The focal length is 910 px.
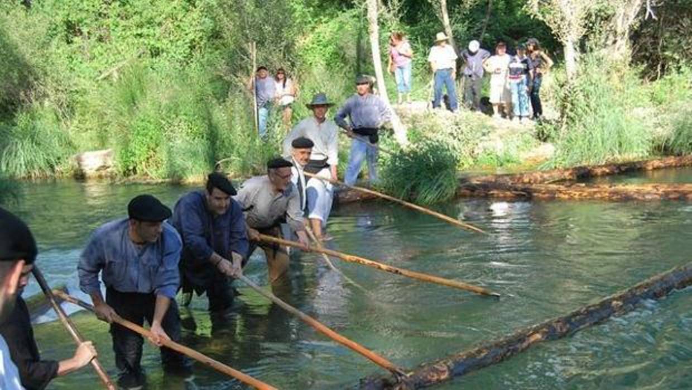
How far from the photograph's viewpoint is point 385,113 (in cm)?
1299

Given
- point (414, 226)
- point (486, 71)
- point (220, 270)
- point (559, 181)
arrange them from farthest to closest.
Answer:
1. point (486, 71)
2. point (559, 181)
3. point (414, 226)
4. point (220, 270)

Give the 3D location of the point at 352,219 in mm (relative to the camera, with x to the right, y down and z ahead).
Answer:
(90, 341, 12805)

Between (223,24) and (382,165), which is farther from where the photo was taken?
(223,24)

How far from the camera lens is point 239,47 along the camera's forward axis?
70.6 feet

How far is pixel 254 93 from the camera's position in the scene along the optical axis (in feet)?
60.4

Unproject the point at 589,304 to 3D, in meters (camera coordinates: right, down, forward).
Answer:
(1.95, 0.87, 7.29)

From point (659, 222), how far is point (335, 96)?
29.6 ft

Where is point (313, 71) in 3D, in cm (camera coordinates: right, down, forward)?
(-72, -273, 2012)

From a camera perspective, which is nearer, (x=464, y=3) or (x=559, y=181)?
(x=559, y=181)

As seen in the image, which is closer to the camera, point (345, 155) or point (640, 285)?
point (640, 285)

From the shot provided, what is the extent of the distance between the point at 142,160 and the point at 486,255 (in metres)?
10.4

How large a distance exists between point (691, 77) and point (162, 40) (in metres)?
14.5

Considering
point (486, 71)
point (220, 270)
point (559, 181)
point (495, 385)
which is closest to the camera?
point (495, 385)

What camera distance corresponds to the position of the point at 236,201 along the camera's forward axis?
7.55 m

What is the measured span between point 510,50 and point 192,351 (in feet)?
71.3

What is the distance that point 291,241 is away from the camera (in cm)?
872

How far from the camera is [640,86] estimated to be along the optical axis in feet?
67.6

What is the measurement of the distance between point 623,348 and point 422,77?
57.8 feet

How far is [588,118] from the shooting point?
15.8 m

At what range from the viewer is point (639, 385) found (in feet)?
19.9

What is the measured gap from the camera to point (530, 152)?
17.5 meters

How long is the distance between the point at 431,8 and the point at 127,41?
8881 mm
